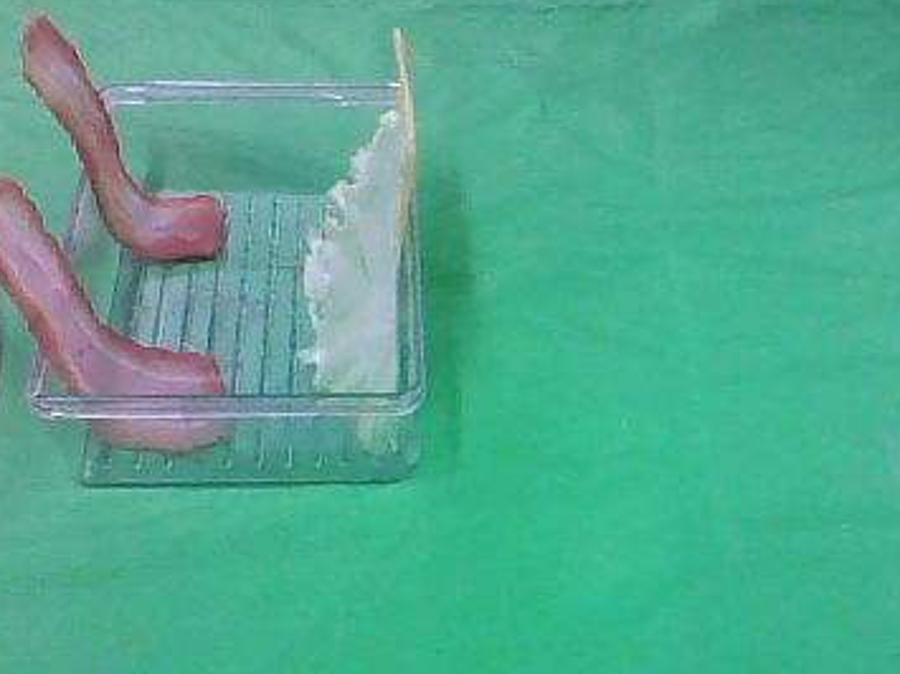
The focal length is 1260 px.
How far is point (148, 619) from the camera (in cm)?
42.1
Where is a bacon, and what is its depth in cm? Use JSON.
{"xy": [160, 226], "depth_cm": 53.2}
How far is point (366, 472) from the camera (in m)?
0.461
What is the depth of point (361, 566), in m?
0.438
